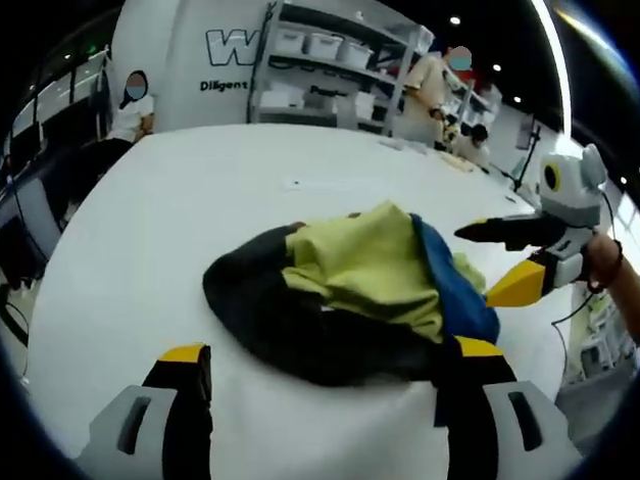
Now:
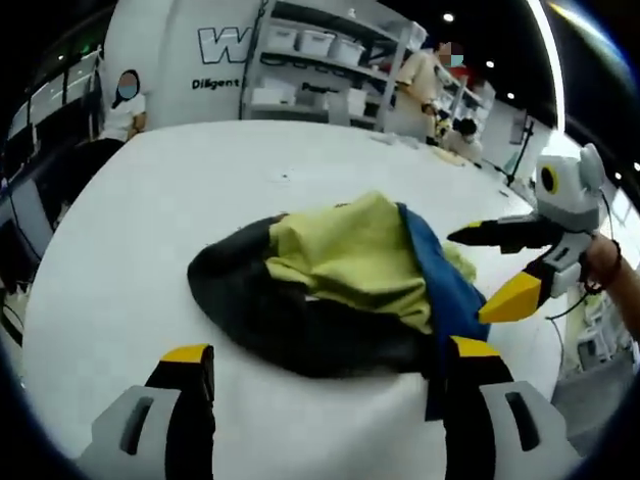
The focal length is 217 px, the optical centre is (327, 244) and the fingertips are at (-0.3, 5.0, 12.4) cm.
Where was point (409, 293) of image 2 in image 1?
[422, 305]
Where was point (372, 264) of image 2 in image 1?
[385, 275]
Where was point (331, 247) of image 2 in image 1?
[346, 258]
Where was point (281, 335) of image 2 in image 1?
[297, 345]
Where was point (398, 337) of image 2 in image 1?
[410, 347]
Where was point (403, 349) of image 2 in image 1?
[414, 358]
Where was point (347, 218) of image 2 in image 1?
[362, 229]
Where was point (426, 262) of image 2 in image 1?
[438, 274]
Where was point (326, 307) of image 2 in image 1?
[339, 317]
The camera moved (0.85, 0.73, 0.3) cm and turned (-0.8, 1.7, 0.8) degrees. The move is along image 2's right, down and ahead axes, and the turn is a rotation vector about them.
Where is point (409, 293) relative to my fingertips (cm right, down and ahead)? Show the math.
Match in image 1: (422, 305)
Lens distortion: small
With the camera's turn undone = (422, 305) rotated by (0.8, -1.7, -0.8) degrees = (415, 300)
Disparity in y = 300 - 293 = 7 px, too small to triangulate
Estimated depth ≈ 17.1 cm
Right of the camera ≈ 7.0 cm
Down from the camera ≈ 4.1 cm
Offset = (right, down, depth) - fingertips = (7.0, 4.1, 17.1) - (-0.3, 5.0, 12.4) = (7.3, -0.9, 4.7) cm
Between the fingers? no
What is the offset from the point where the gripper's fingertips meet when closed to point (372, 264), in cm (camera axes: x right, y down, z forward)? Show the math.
Match in image 1: (385, 275)
Lens distortion: small
With the camera's turn undone = (385, 275) rotated by (0.8, -1.7, -0.8) degrees = (378, 271)
Disparity in y = 271 - 264 = 7 px, too small to triangulate
Estimated depth ≈ 20.9 cm
Right of the camera = (x - centre x) × depth / focal length = (372 - 327) × 20.9 / 217 = 4.3 cm
Down from the camera = (y - centre y) × depth / focal length = (264 - 244) × 20.9 / 217 = 1.9 cm
Offset = (right, down, depth) - fingertips = (4.3, 1.9, 20.9) - (-0.3, 5.0, 12.4) = (4.6, -3.1, 8.5) cm
Between the fingers? no
